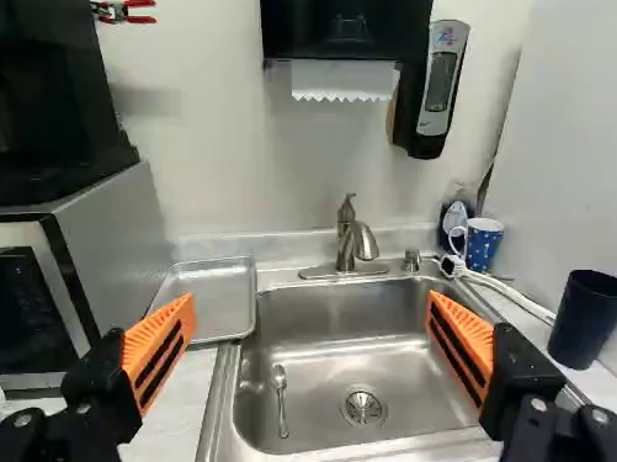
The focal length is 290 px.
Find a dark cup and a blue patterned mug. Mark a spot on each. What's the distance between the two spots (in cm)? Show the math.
Dark cup: at (596, 299), depth ≈ 46.9 cm
Blue patterned mug: at (484, 233), depth ≈ 75.6 cm
Difference in the image plane ≈ 10.8 cm
Depth difference = 75.6 − 46.9 = 28.7 cm
Straight-line distance = √(difference in the image plane² + depth difference²) = √(10.8² + 28.7²) = 30.7 cm
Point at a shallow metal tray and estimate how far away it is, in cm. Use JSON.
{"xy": [221, 285], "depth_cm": 77.7}
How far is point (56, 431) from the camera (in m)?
0.101
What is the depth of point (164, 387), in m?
0.507
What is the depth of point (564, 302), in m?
0.519
